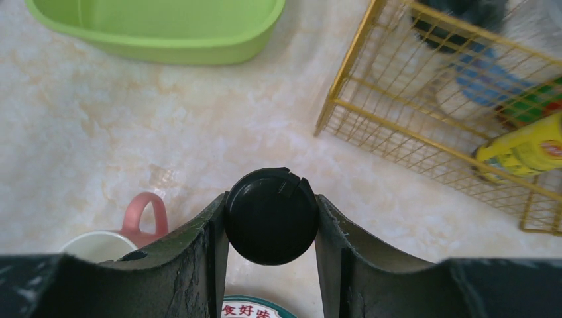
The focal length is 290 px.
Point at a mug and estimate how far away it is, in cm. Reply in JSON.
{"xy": [102, 245], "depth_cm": 23.6}
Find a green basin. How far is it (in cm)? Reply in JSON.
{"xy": [166, 31], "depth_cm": 36.7}
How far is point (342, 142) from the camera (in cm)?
33.8
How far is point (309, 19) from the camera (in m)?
0.374
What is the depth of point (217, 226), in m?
0.105
